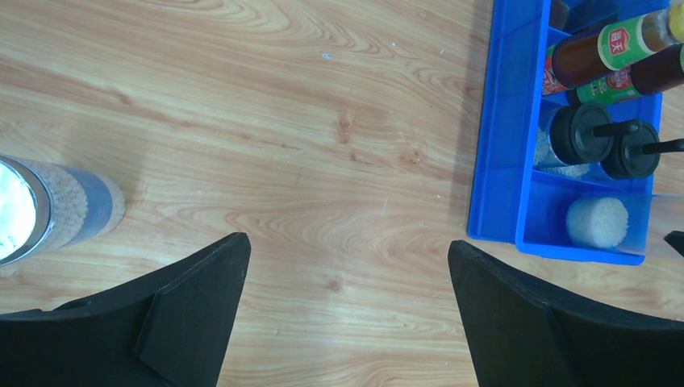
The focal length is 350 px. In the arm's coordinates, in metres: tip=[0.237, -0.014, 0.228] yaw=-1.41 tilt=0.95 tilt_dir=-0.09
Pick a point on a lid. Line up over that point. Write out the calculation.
Lid: at (24, 209)
Spot straight below the gripper: (279, 221)
Offset right in the image ≈ -0.145 m
Offset up in the image ≈ 0.011 m
Image right, in the arm's axes = (cos(yaw), sin(yaw)) = (cos(-1.41), sin(-1.41)) = (0.160, -0.987)
Image up, in the arm's axes = (-sin(yaw), cos(yaw)) = (0.987, 0.160)
Move = offset right × image right + offset up × image up = -0.145 × (0.160, -0.987) + 0.011 × (0.987, 0.160) = (-0.012, 0.145) m
Goal = tip + move = (0.237, -0.014) + (-0.012, 0.145) = (0.225, 0.131) m
Length of the move = √((-0.012)² + 0.145²) = 0.145 m
Lined up to begin with (within 0.02 m)? 0.145 ≥ 0.02, so no
